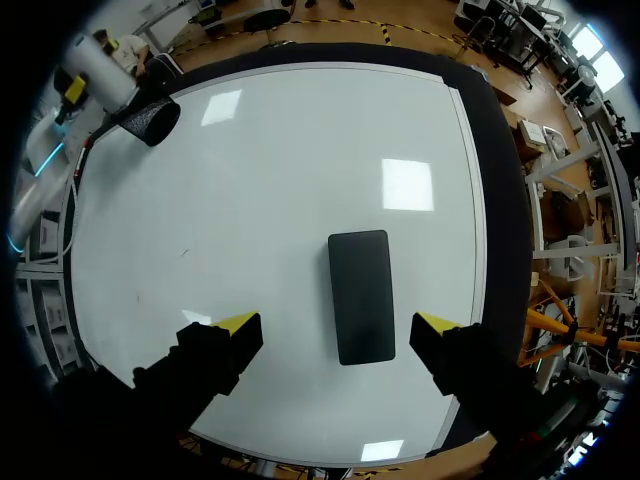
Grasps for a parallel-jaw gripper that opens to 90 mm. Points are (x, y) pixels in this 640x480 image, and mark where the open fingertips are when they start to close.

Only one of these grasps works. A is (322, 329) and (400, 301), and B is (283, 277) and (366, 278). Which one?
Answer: A

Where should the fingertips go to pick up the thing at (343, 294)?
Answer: [[321, 299], [396, 291]]

